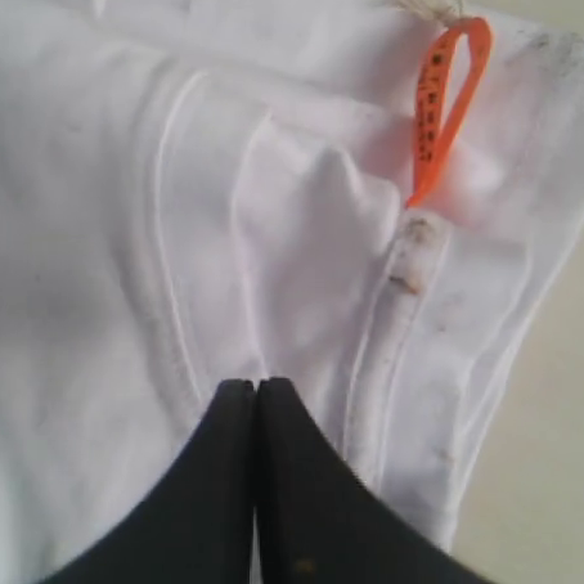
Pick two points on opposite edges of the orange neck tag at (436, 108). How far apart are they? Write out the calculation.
Actual span ≈ 1.4 cm
Opposite edges: (415, 100), (462, 119)
Span in the image = √((462 - 415)² + (119 - 100)²) = 51 px
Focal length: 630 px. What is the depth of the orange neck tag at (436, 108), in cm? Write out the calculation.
Depth = focal length × actual span / span in the image = 630 × 1.4 / 51 = 17.3 cm
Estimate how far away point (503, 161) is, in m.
0.17
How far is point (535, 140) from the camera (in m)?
0.17
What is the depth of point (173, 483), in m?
0.08
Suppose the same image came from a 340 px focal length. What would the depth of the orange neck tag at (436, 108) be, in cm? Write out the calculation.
Depth = focal length × actual span / span in the image = 340 × 1.4 / 51 = 9.3 cm
